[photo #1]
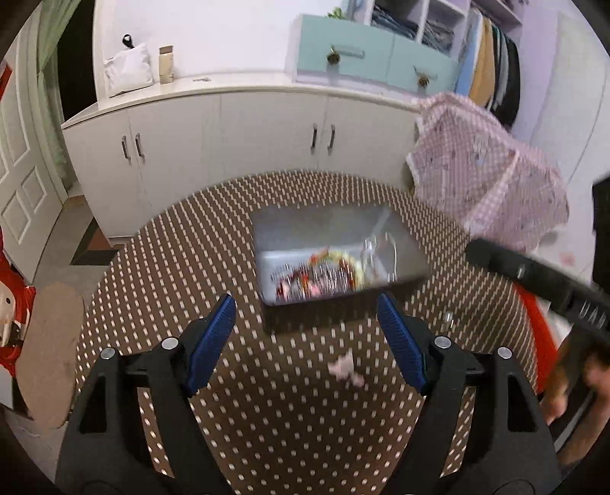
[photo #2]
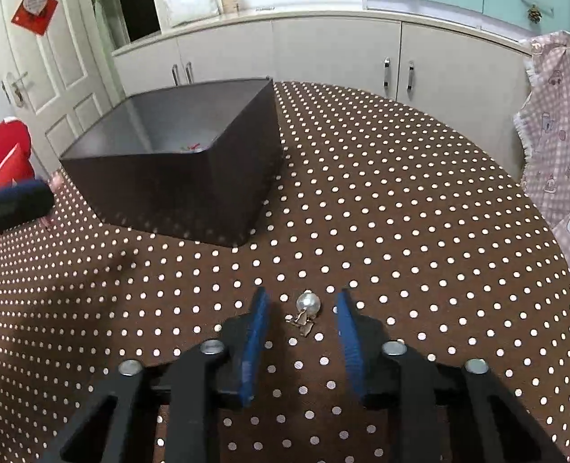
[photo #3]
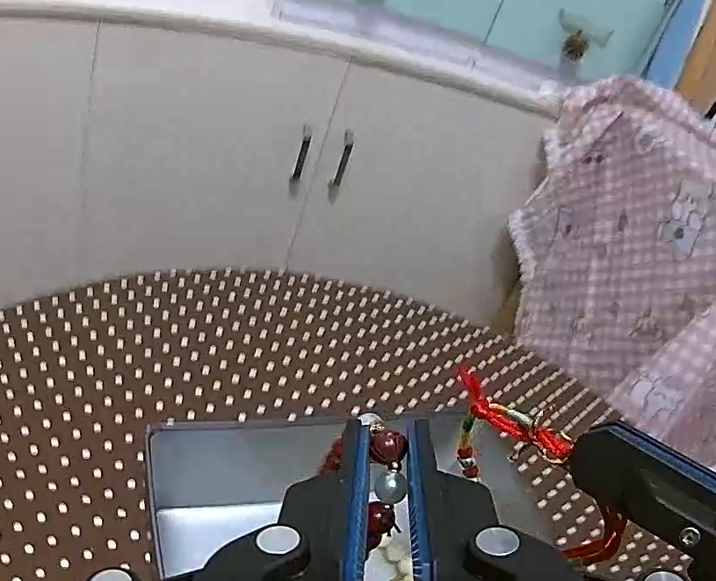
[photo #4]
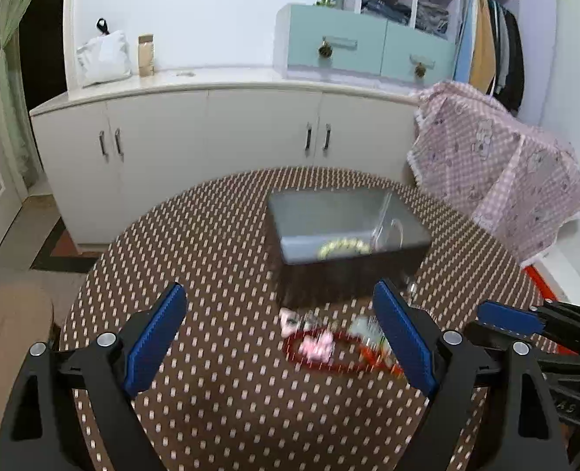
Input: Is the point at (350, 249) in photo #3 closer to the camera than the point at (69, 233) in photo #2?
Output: No.
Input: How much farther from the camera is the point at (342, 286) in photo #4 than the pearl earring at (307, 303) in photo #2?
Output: 4.1 in.
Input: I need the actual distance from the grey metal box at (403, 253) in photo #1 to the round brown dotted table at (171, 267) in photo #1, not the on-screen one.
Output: 9.5 in.
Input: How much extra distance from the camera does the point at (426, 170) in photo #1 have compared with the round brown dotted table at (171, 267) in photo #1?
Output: 26.9 in.
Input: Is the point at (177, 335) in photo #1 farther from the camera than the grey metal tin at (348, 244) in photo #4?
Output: No.
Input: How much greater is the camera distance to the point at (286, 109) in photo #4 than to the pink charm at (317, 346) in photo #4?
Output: 24.5 in.
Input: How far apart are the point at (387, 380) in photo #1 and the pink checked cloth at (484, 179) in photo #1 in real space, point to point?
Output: 29.2 in.
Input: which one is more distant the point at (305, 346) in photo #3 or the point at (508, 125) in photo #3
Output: The point at (508, 125) in photo #3.
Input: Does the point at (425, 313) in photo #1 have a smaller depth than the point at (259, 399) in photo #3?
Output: Yes.
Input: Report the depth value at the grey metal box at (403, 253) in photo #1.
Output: 8.6 in.
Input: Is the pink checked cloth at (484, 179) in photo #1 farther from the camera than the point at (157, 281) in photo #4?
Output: Yes.
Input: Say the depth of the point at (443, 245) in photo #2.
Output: 5.7 in.
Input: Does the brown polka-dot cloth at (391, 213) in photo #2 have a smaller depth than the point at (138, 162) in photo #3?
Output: Yes.
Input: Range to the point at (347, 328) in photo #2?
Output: 3.6 in.
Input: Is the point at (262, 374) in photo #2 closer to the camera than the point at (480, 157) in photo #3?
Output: Yes.
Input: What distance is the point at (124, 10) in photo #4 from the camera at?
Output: 29.4 in.
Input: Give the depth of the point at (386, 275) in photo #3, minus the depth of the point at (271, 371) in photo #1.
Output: 34.3 in.
